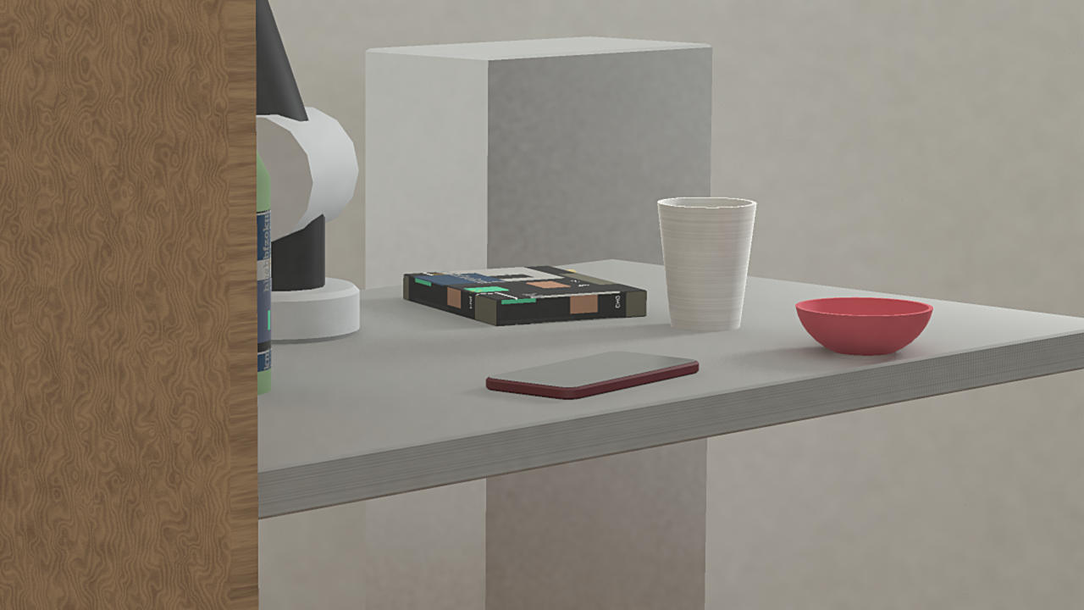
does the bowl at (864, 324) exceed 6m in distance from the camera no
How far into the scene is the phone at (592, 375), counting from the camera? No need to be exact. 2.2m
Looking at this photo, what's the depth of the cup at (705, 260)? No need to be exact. 2.5m
